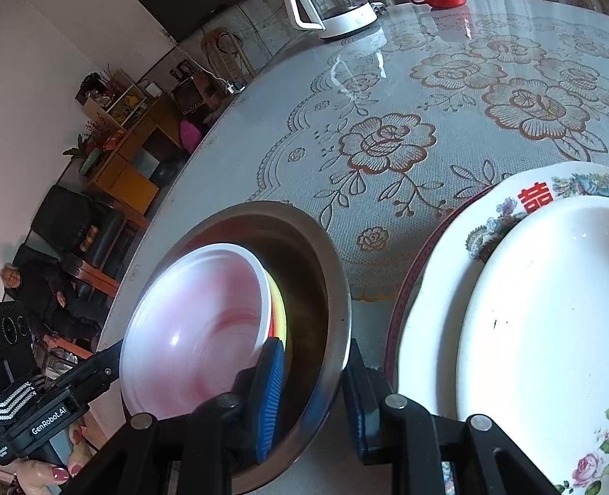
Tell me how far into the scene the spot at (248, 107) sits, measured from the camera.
44.9cm
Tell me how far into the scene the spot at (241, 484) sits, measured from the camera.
8.0cm
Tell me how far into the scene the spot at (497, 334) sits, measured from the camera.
10.0cm
